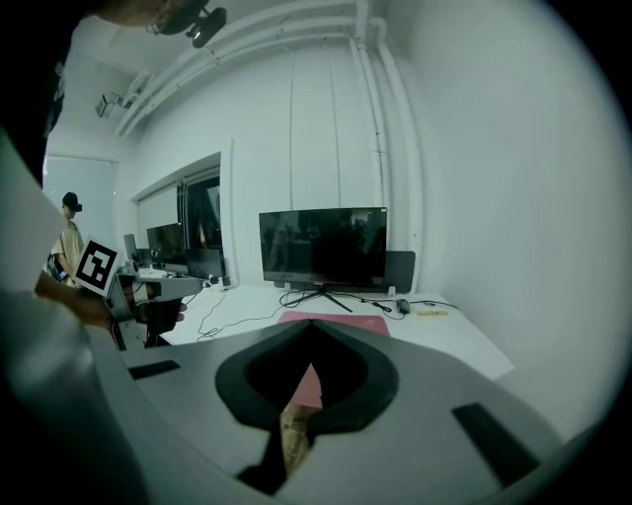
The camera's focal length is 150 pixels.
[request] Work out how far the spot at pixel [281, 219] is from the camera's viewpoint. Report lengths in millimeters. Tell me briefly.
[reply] Looks like 715 mm.
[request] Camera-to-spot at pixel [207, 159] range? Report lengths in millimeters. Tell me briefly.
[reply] Estimated at 1008 mm.
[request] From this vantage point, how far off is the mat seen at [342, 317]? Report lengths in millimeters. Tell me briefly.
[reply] It's roughly 613 mm from the lens.
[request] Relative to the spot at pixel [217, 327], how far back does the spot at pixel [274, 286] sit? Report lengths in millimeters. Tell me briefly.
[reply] That's about 418 mm.
